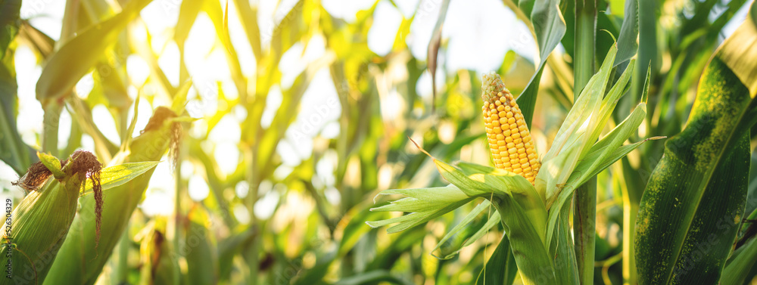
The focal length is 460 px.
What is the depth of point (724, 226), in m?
0.481
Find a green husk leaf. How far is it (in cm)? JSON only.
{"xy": [119, 175], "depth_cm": 47.3}
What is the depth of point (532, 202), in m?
0.404
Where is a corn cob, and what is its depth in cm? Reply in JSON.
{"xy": [507, 130], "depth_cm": 44.0}
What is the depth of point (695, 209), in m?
0.487
